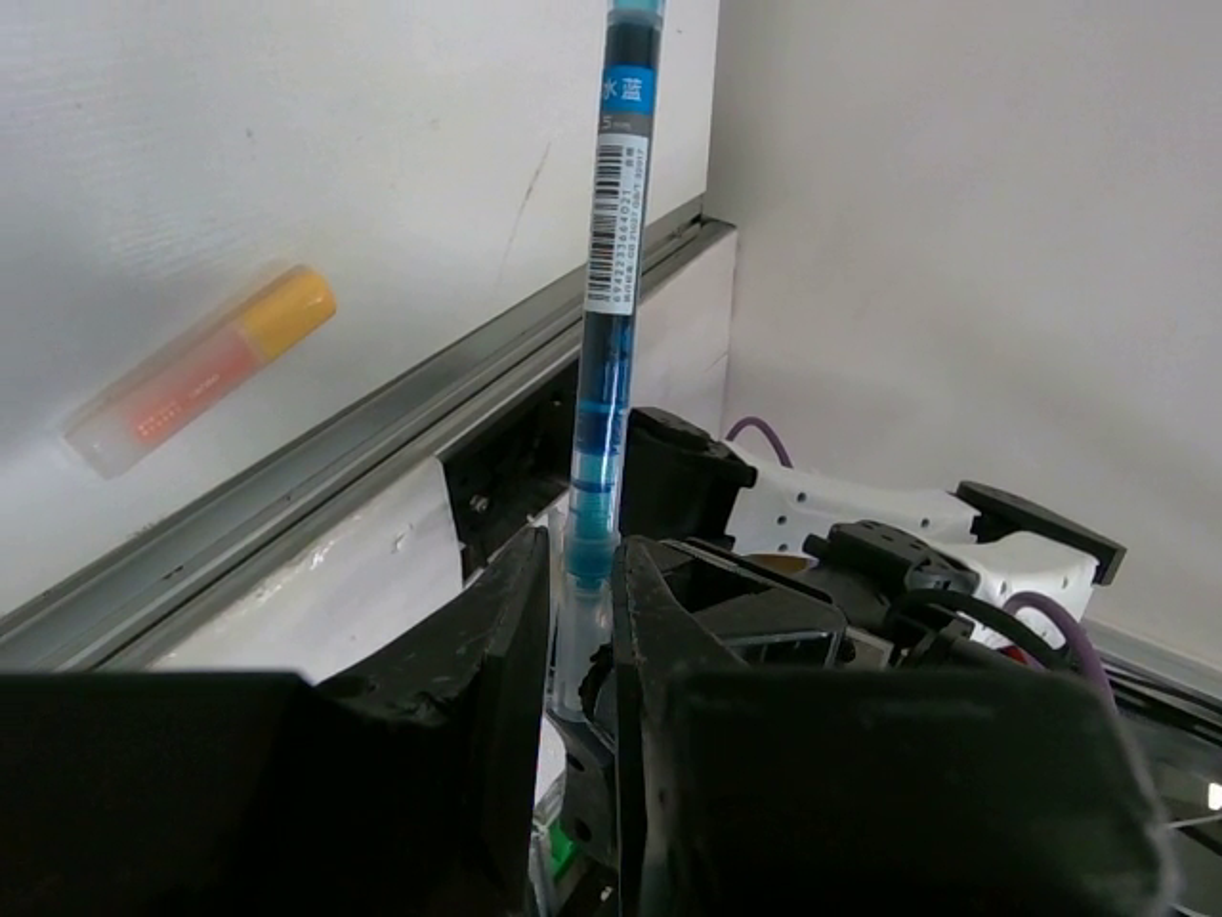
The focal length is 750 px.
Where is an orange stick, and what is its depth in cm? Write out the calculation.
Position in the image: (191, 371)
Opposite edges: (81, 456), (323, 276)
Size in the image = sqrt((323 - 81)**2 + (456 - 276)**2) = 302 px
Actual size ~ 11.8 cm
Distance = focal length * actual size / size in the image = 750 * 11.8 / 302 = 29.3 cm
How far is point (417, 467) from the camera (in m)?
0.44
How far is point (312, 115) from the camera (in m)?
0.31
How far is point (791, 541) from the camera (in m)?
0.47
